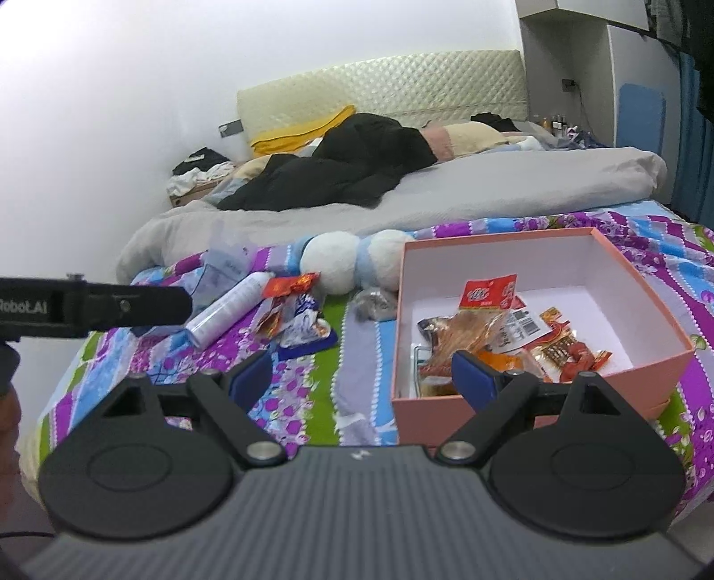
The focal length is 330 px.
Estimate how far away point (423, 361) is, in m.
0.45
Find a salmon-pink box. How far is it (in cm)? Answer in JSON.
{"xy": [571, 271], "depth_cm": 50.3}
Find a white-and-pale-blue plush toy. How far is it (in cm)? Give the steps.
Pixel: (346, 260)
Opposite edges: (355, 235), (357, 286)
Size in pixels = √((357 - 355)² + (286 - 235)²) = 51 px
Physical size ≈ 9.5 cm
Distance from the camera = focal length · physical size / size in pixels = 330 · 9.5 / 51 = 61.5 cm
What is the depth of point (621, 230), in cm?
57.4
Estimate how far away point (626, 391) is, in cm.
24.1
